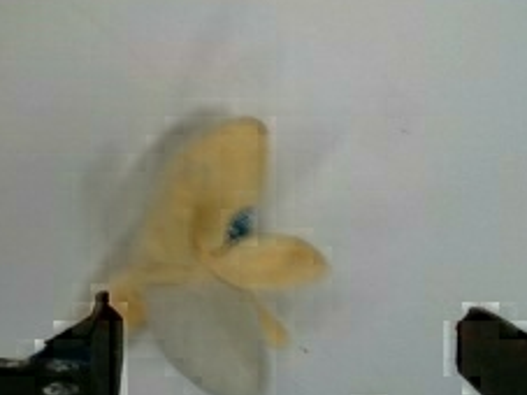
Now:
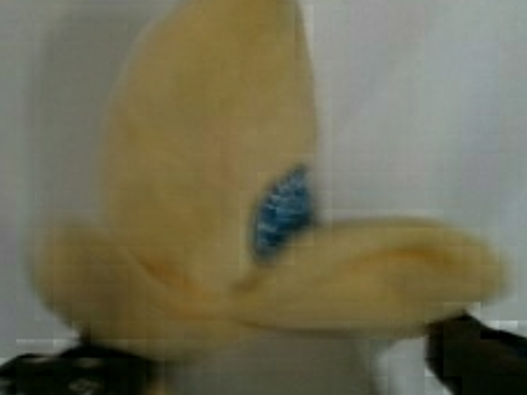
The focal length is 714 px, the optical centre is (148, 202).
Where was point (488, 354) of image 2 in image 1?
on the gripper
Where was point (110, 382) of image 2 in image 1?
on the gripper
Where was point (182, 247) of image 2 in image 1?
[164, 189]
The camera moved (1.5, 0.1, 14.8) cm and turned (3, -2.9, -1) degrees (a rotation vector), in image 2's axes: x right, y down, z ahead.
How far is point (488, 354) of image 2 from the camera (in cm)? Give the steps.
Match in image 1: it moves with the camera, so can't triangulate
Estimated depth ~ 14.7 cm
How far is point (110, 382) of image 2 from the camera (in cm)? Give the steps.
Match in image 1: it moves with the camera, so can't triangulate
Estimated depth ~ 12.0 cm
